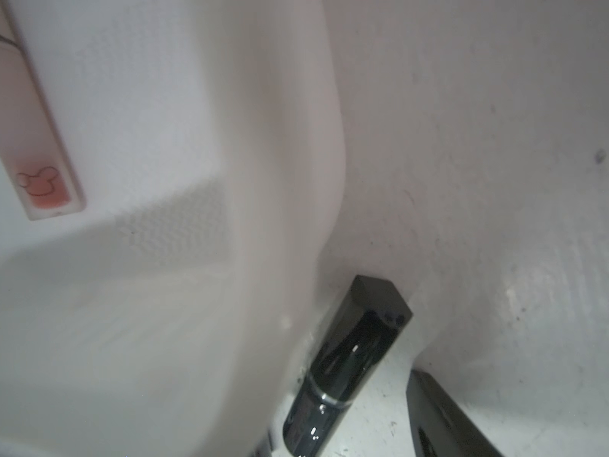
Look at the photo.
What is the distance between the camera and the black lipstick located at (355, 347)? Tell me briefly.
About 8.1 cm from the camera.

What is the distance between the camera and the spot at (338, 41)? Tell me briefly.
About 7.4 cm from the camera.

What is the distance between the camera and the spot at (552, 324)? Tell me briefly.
About 7.3 cm from the camera.

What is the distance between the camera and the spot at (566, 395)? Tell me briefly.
About 7.6 cm from the camera.

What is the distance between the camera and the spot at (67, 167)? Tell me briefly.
About 11.6 cm from the camera.

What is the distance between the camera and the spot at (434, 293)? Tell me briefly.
About 8.3 cm from the camera.

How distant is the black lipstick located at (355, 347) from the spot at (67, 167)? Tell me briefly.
I get 13.9 cm.

